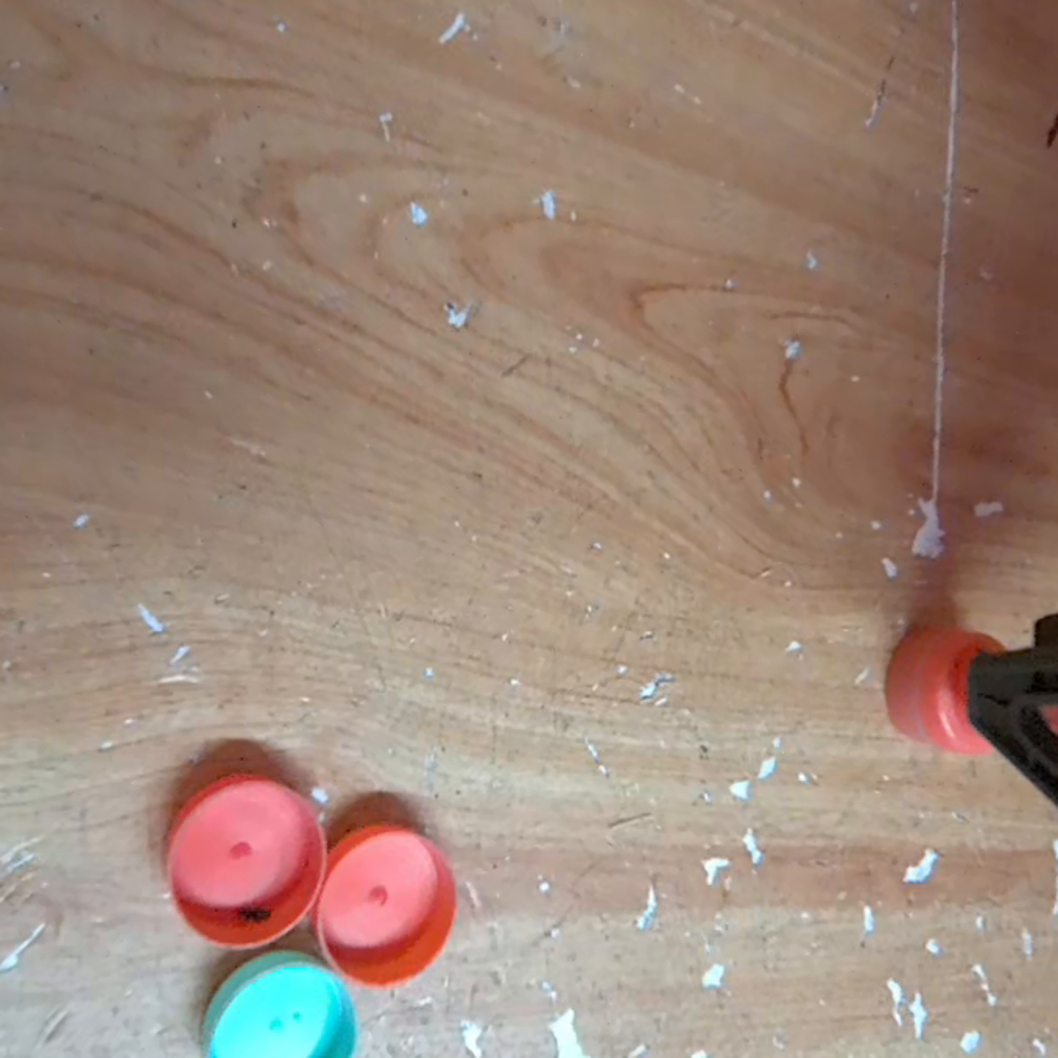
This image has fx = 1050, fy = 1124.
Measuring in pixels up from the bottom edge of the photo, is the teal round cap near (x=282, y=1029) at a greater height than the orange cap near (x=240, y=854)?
no

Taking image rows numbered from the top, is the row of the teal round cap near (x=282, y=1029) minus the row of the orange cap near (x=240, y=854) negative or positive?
positive

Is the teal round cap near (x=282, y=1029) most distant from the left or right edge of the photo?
right

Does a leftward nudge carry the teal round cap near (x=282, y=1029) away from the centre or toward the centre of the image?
away from the centre

